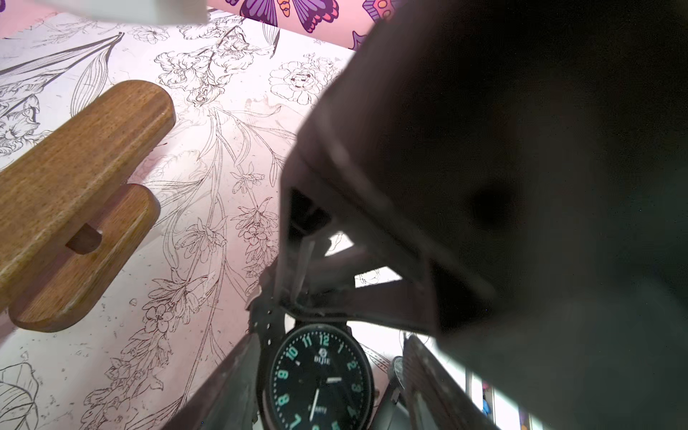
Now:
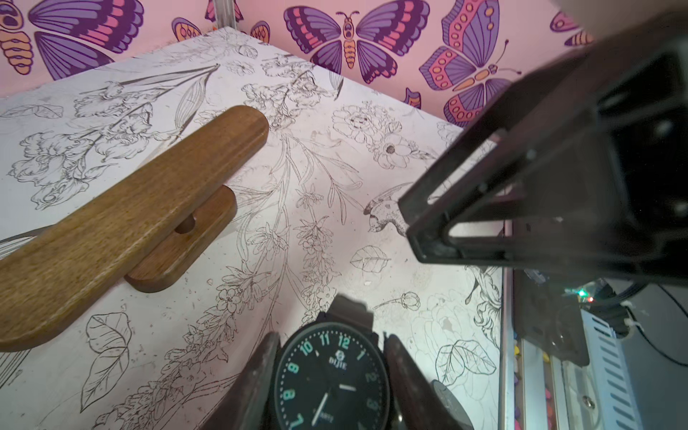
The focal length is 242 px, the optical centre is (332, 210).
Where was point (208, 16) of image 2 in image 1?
out of view
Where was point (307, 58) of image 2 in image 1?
[234, 11]
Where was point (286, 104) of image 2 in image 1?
[212, 71]
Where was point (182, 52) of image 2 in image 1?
[73, 23]
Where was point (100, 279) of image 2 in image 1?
out of view
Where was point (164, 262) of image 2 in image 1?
[65, 294]
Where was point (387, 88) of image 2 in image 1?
[331, 35]
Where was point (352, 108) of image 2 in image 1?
[292, 65]
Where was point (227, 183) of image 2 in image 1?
[145, 179]
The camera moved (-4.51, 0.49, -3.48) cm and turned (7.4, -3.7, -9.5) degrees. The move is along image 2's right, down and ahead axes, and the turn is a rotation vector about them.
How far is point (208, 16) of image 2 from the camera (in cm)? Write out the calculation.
In image 1: out of view, so can't triangulate
Depth ≈ 59.7 cm
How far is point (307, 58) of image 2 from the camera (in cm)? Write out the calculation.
In image 1: (234, 11)
Lens distortion: small, but non-square pixels can throw off triangulation
Depth ≈ 60.9 cm
